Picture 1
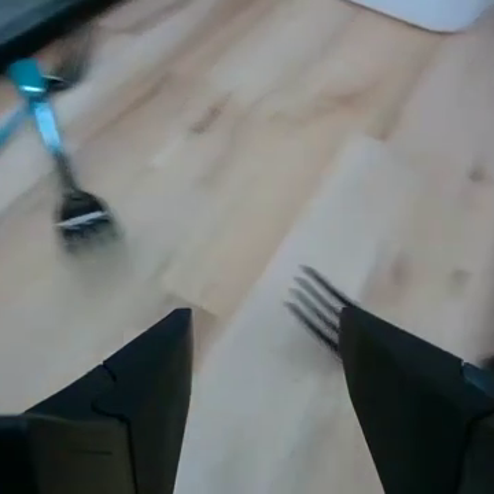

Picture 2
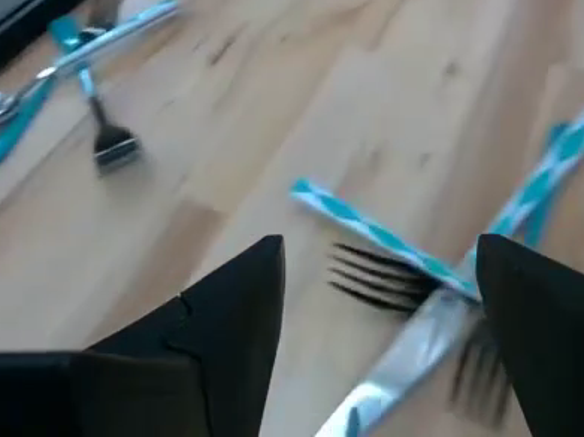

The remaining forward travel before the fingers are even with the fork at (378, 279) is 4 inches.
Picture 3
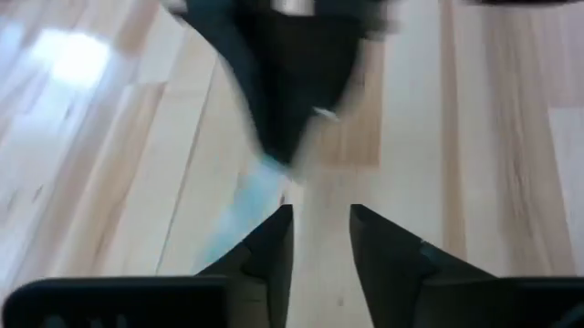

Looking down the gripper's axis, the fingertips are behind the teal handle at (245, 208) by 3 inches.
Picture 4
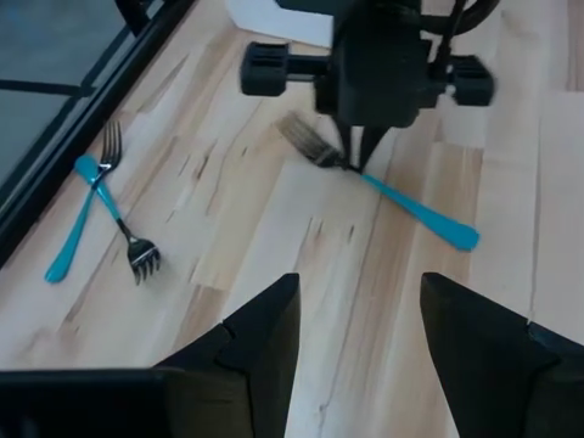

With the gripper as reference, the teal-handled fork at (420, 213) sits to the right.
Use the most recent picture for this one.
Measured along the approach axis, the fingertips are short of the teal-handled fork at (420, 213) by 8 inches.
